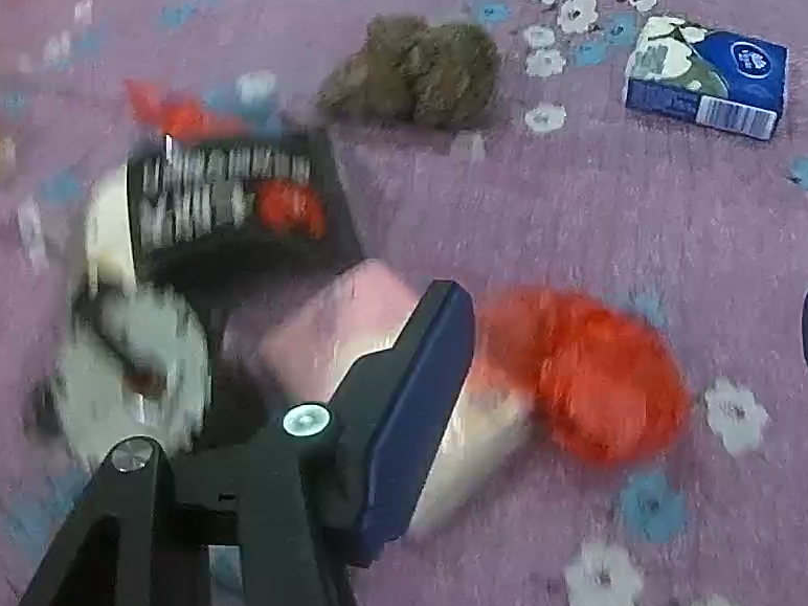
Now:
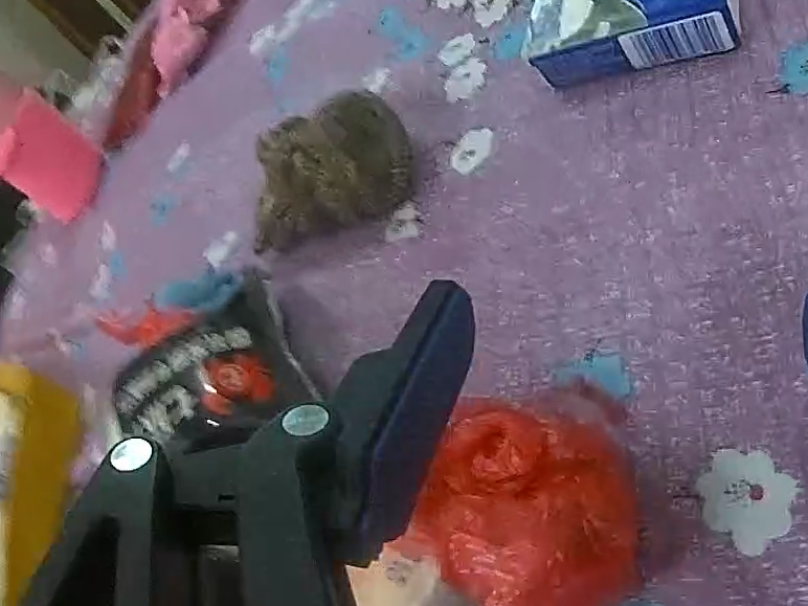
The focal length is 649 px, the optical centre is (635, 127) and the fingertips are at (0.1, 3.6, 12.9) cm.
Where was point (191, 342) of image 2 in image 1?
[248, 153]
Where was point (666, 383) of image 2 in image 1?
[689, 326]
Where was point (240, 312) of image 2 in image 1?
[307, 149]
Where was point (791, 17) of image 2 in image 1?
out of view
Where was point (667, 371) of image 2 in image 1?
[691, 319]
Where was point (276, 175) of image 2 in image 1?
[382, 55]
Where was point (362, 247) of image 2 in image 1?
[426, 147]
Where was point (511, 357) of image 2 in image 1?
[566, 275]
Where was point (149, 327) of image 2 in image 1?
[193, 117]
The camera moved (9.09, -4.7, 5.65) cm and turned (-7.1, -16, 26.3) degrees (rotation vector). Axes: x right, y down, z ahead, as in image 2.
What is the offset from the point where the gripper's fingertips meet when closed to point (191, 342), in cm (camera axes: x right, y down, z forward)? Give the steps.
Match in image 1: (248, 153)
Lens distortion: too large to triangulate
Depth by eye ≈ 18.0 cm
Right of the camera ≈ -15.7 cm
Down from the camera ≈ 7.6 cm
Offset = (right, down, depth) − fingertips = (-15.7, 7.6, 18.0) − (0.1, 3.6, 12.9) = (-15.8, 4.0, 5.1) cm
Would the fingertips close on that exact spot? no
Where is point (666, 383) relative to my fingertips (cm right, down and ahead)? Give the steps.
Match in image 1: (689, 326)
Lens distortion: small
Without the rotation = (689, 326) rotated by (7.1, 16, -26.3) degrees = (942, 167)
Shift in x = 942 − 666 = 276 px
Pixels from centre = 942 − 635 = 307 px
Depth = (focal length × move right − pixels from centre × move ahead) / shift = (649 × 9.09 − 307 × 5.65) / 276 = (5899.41 − 1734.55) / 276 = 4164.86 / 276 = 15.1 cm
Right of the camera ≈ 0.8 cm
Down from the camera ≈ 6.3 cm
Offset = (right, down, depth) − fingertips = (0.8, 6.3, 15.1) − (0.1, 3.6, 12.9) = (0.7, 2.7, 2.2) cm
Would the fingertips close on that exact spot? no
